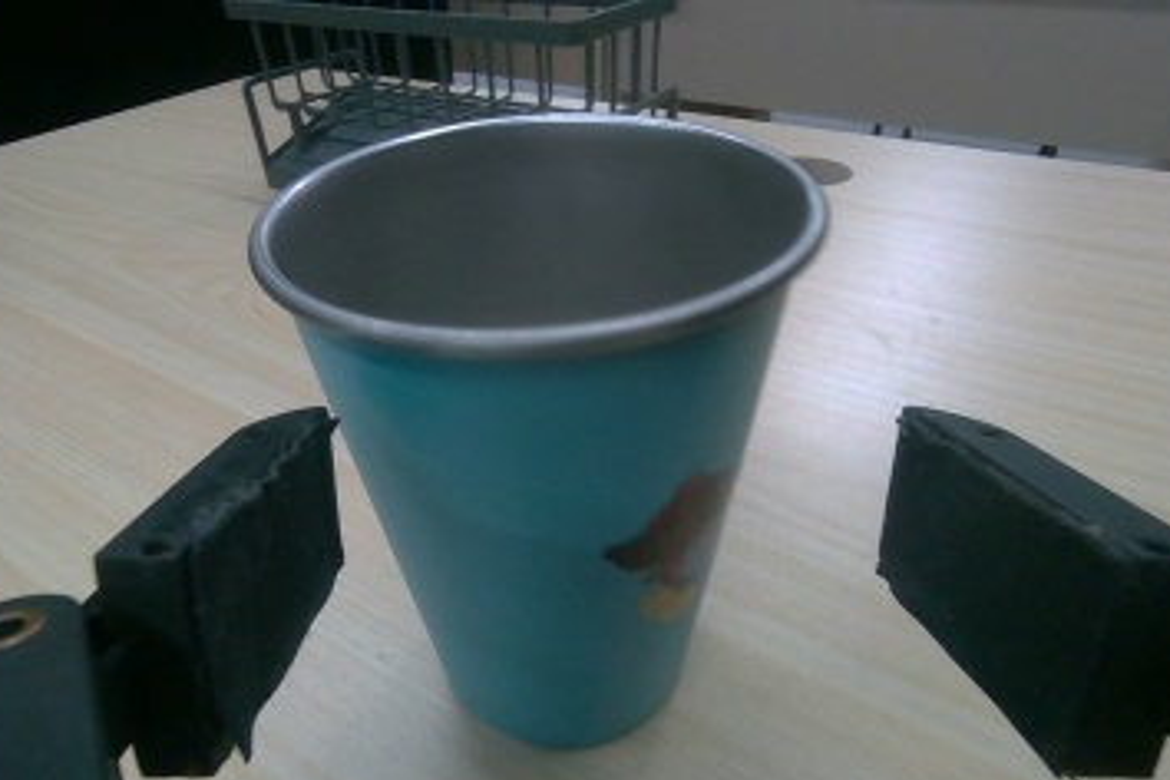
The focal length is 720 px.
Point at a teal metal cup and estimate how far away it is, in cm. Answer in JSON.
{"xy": [546, 411], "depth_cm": 8.8}
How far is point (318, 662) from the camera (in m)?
0.177
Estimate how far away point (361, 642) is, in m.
0.181
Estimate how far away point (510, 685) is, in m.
0.141
